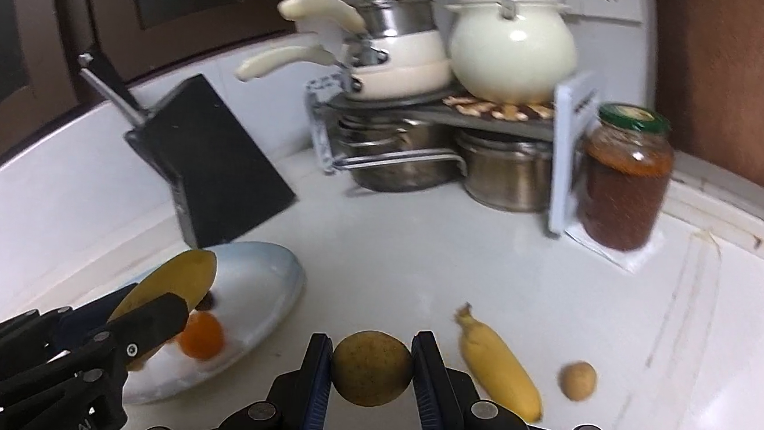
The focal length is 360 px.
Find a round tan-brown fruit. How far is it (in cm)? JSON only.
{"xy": [372, 368], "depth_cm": 10.5}
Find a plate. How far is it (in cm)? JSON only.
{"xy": [261, 279], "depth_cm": 38.5}
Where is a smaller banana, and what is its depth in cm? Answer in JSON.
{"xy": [499, 372], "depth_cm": 22.3}
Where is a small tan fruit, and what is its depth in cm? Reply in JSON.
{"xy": [578, 379], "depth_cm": 20.5}
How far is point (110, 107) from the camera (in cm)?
38.5
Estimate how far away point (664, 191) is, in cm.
27.1
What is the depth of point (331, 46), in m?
0.566
